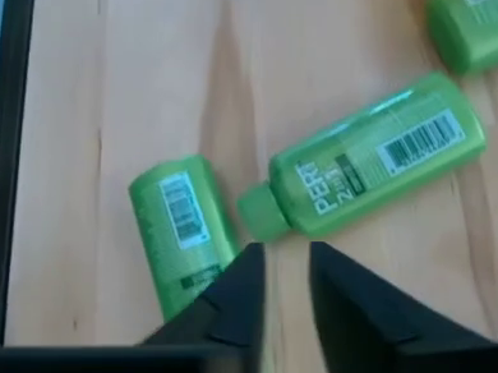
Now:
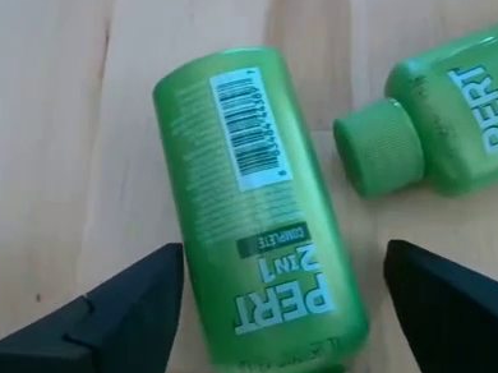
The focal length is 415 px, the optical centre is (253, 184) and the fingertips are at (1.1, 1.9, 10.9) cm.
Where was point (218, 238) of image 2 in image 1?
[171, 278]
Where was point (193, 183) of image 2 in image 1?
[154, 247]
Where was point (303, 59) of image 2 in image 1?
[225, 149]
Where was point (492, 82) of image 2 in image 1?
[318, 170]
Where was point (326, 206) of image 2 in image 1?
[234, 251]
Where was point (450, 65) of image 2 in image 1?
[297, 159]
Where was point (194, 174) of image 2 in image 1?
[154, 241]
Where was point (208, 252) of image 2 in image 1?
[166, 287]
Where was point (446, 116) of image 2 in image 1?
[293, 194]
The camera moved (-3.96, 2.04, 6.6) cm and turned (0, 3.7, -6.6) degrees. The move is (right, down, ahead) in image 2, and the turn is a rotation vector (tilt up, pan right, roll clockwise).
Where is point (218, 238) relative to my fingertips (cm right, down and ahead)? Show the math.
In image 1: (171, 278)
Lens distortion: small
Without the rotation = (171, 278) rotated by (0, -3.7, 6.6) degrees = (132, 268)
Disparity in x = 132 − 218 = -86 px
Pixels from centre = 132 − 253 = -121 px
Depth = (focal length × move right − pixels from centre × move ahead) ÷ disparity = (415 × (-3.96) − (-121) × 6.6) ÷ (-86) = (-1643.4 − (-798.6)) ÷ (-86) = -844.8 ÷ (-86) = 9.8 cm
Right of the camera = (x − centre x) × depth ÷ focal length = (218 − 253) × 9.8 ÷ 415 = -0.8 cm
Down from the camera = (y − centre y) × depth ÷ focal length = (238 − 184) × 9.8 ÷ 415 = 1.3 cm
Offset = (right, down, depth) − fingertips = (-0.8, 1.3, 9.8) − (1.1, 1.9, 10.9) = (-1.9, -0.6, -1.1) cm
Between the fingers? yes
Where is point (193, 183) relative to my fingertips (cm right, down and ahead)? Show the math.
In image 1: (154, 247)
Lens distortion: small
Without the rotation = (154, 247) rotated by (0, -3.7, 6.6) degrees = (118, 235)
Disparity in x = 118 − 193 = -75 px
Pixels from centre = 118 − 253 = -135 px
Depth = (focal length × move right − pixels from centre × move ahead) ÷ disparity = (415 × (-3.96) − (-135) × 6.6) ÷ (-75) = (-1643.4 − (-891)) ÷ (-75) = -752.4 ÷ (-75) = 10.0 cm
Right of the camera = (x − centre x) × depth ÷ focal length = (193 − 253) × 10.0 ÷ 415 = -1.4 cm
Down from the camera = (y − centre y) × depth ÷ focal length = (183 − 184) × 10.0 ÷ 415 = 0.0 cm
Offset = (right, down, depth) − fingertips = (-1.4, 0.0, 10.0) − (1.1, 1.9, 10.9) = (-2.5, -1.9, -0.9) cm
Between the fingers? no
